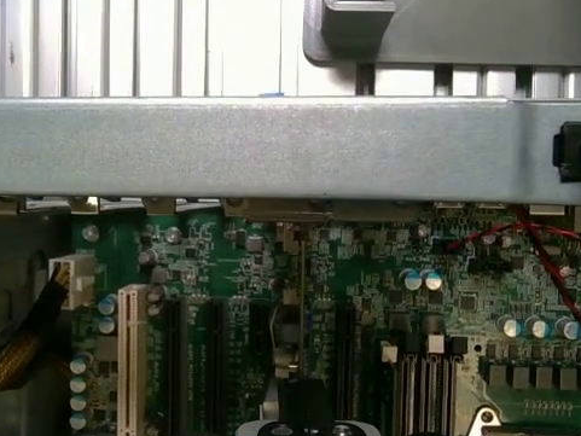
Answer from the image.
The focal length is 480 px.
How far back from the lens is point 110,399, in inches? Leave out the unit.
9.2
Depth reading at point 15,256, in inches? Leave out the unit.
7.8
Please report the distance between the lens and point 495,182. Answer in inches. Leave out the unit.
3.1
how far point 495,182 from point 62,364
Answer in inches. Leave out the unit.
8.8
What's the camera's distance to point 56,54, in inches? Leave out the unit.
9.7
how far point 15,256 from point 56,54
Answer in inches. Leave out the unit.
4.6
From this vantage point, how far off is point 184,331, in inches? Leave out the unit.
9.1
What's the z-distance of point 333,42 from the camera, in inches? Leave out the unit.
9.4
